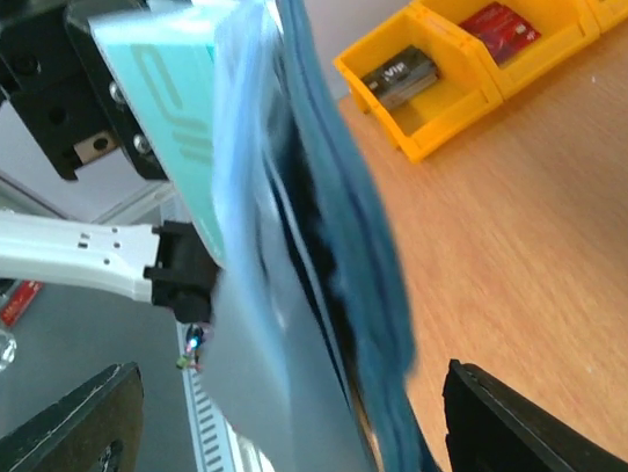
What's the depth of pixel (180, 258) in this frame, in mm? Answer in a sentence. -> The depth is 424 mm.
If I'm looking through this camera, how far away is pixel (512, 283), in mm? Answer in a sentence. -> Pixel (512, 283) sits about 434 mm away.
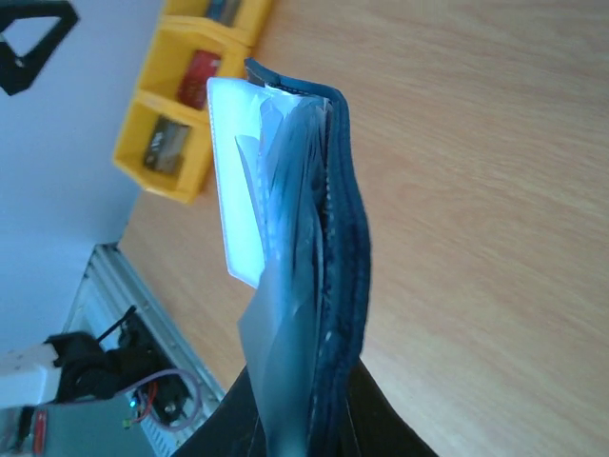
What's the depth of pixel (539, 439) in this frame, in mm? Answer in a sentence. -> The depth is 284 mm.
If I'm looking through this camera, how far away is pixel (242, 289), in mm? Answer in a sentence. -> Pixel (242, 289) sits about 502 mm away.
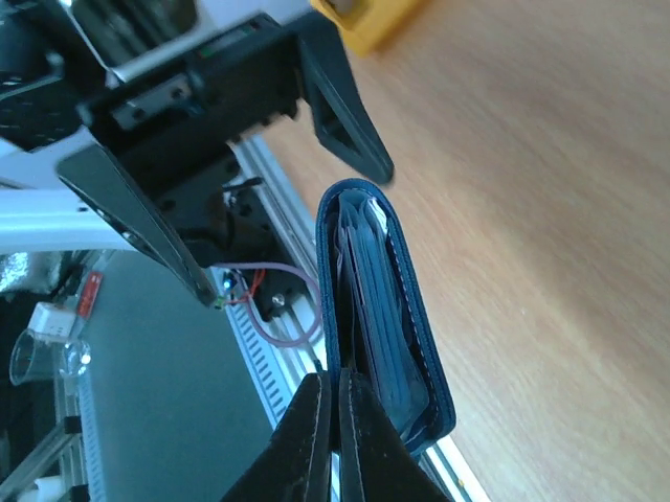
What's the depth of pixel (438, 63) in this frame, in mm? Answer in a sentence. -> The depth is 447 mm.
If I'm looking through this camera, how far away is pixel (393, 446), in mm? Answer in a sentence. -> Pixel (393, 446) sits about 60 mm away.
